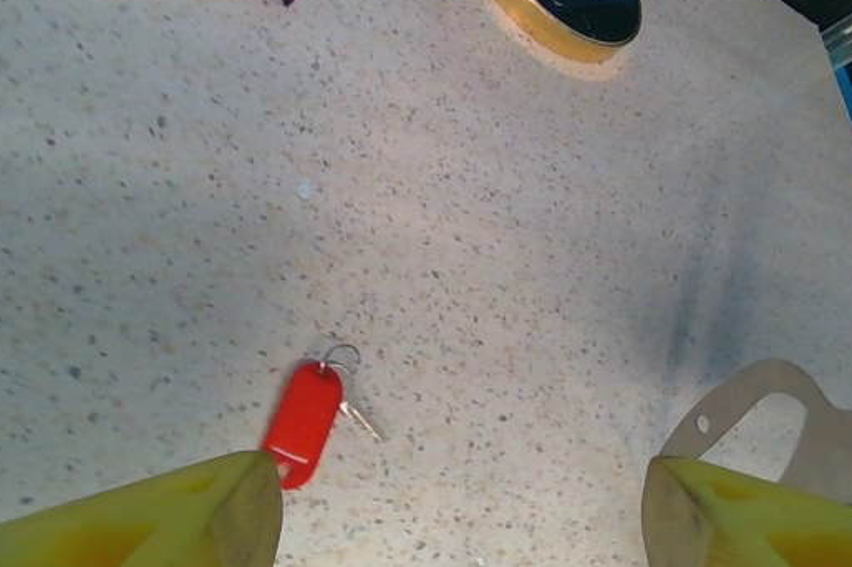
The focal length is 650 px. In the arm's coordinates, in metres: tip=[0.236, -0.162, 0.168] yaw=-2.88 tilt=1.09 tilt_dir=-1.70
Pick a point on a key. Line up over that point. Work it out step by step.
Key: pixel (304, 423)
Spot straight below the gripper: (178, 544)
Gap right in the picture: about 0.035 m
Gap up in the picture: about 0.043 m
Picture right, in the arm's axes = (cos(yaw), sin(yaw)) = (cos(-2.88), sin(-2.88)) = (-0.966, -0.259)
Picture up, in the arm's axes = (-sin(yaw), cos(yaw)) = (0.259, -0.966)
Move = gap right * picture right + gap up * picture up = 0.035 * (-0.966, -0.259) + 0.043 * (0.259, -0.966) = (-0.023, -0.051) m
Goal = tip + move = (0.236, -0.162) + (-0.023, -0.051) = (0.213, -0.213) m
Length of the move = sqrt((-0.023)^2 + (-0.051)^2) = 0.056 m
Lined up before moving (within 0.02 m)? 0.056 >= 0.02, so no
